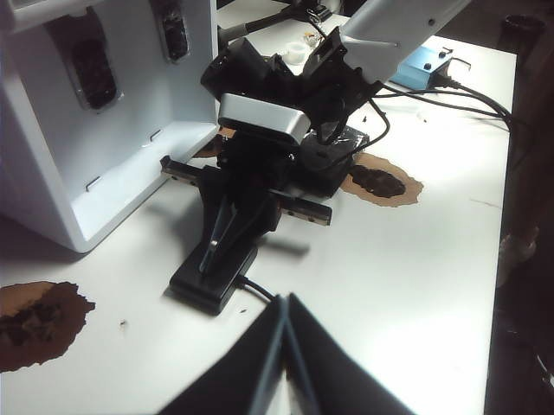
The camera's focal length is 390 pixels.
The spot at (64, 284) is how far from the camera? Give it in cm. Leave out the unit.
35.5
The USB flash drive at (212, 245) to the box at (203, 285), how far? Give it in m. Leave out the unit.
0.035
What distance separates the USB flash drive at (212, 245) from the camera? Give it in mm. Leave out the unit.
331
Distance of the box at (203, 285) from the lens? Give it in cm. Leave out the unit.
33.4
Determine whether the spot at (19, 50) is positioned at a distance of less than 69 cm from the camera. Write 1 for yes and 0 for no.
1
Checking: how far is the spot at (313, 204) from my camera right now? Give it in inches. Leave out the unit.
14.0
